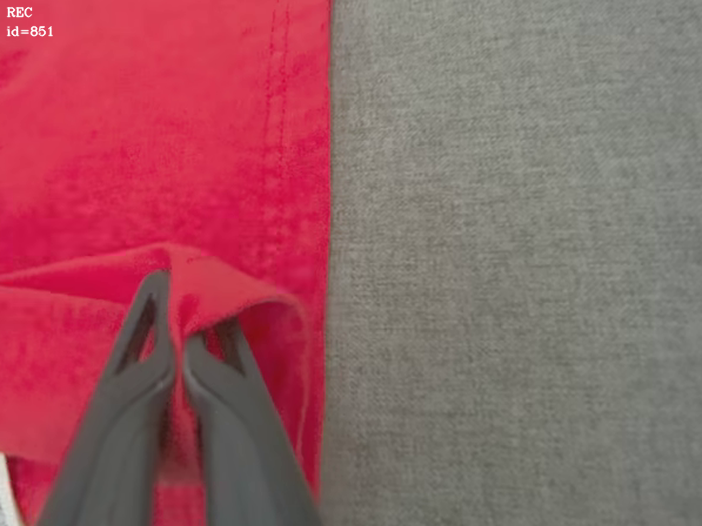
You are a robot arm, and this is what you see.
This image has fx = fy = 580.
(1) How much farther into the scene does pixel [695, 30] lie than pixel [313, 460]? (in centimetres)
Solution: 3.5 cm more distance.
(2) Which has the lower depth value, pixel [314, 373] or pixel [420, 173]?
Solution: pixel [314, 373]
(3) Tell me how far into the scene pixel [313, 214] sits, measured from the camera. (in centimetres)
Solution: That's 14.3 cm.
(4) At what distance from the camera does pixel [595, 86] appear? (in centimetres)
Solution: Depth: 15.2 cm.
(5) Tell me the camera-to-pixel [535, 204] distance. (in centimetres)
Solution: The camera is 14.0 cm from pixel [535, 204].
